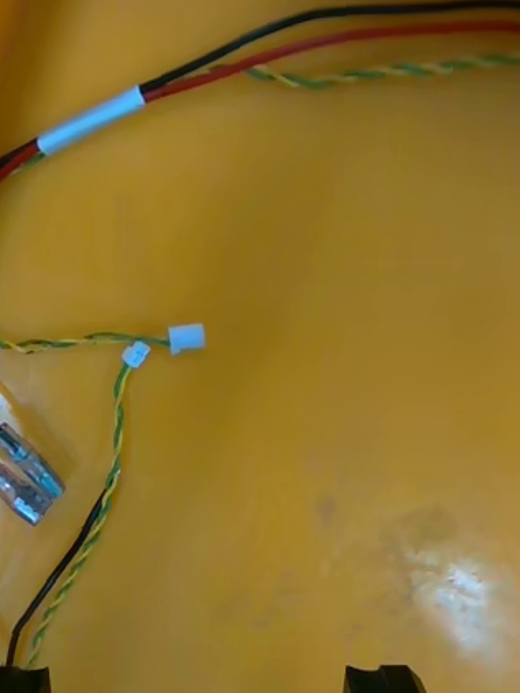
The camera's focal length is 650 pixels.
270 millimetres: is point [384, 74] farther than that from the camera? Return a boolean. false
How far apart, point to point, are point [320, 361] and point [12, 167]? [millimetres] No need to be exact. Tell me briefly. Point [320, 361] and point [12, 167] are 82 millimetres apart.
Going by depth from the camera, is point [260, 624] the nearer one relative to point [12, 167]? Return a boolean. false
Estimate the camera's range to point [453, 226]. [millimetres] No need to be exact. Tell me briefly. Looking through the camera, point [453, 226] is about 154 millimetres away.
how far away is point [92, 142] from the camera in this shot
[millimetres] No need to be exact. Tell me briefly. The camera is separated from point [92, 142] by 137 millimetres.
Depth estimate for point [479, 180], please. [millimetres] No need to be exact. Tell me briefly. The range from the camera to point [479, 180] is 152 millimetres.
